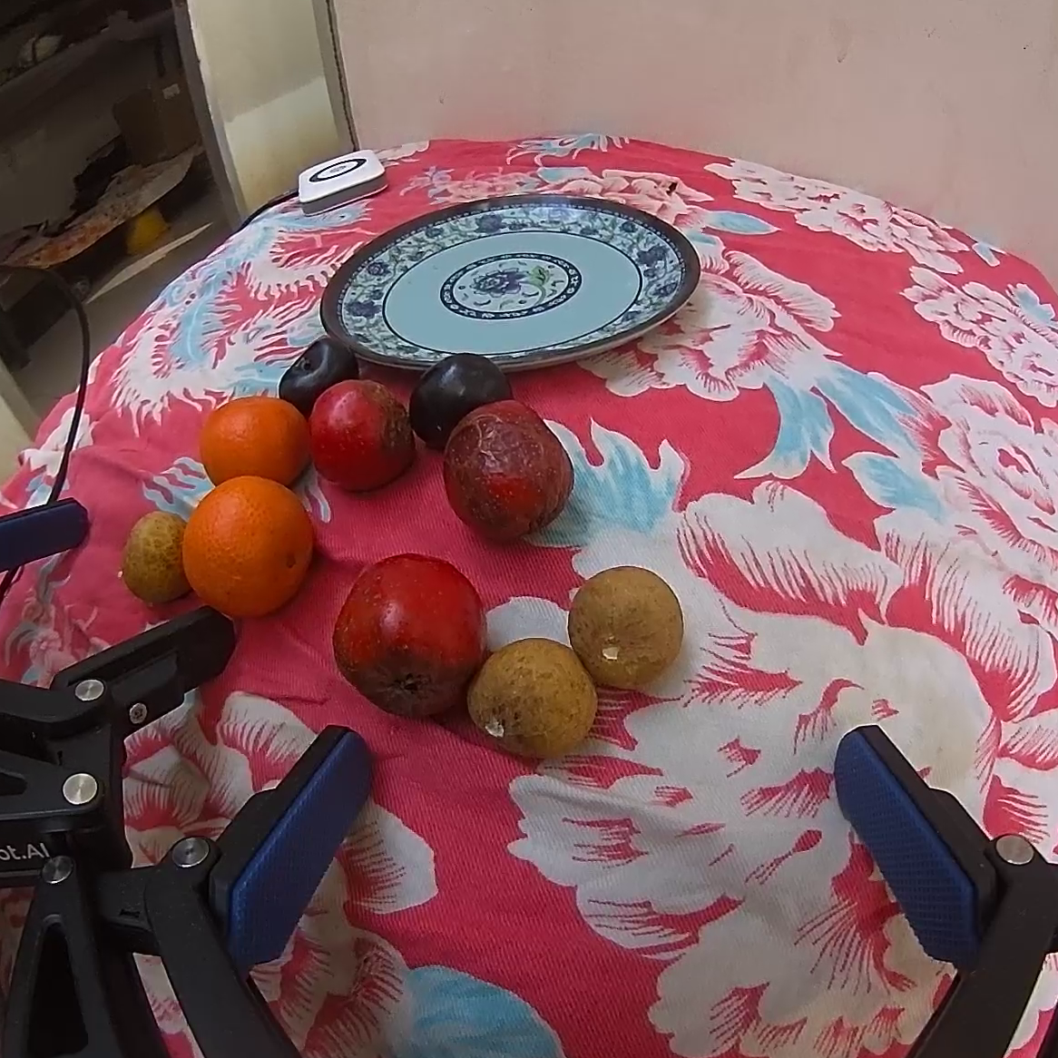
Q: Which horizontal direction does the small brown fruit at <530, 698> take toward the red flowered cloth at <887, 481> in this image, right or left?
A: Right
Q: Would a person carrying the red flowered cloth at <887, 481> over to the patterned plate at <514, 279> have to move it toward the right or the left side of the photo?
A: Left
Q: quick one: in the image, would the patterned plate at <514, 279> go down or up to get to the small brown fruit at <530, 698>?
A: Down
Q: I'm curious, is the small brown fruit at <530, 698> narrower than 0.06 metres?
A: Yes
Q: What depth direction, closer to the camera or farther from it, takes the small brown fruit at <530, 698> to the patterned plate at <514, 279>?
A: Farther
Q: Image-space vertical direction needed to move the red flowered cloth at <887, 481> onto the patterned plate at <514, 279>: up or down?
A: Up
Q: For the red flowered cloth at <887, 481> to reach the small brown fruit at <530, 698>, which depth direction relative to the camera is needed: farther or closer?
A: Closer
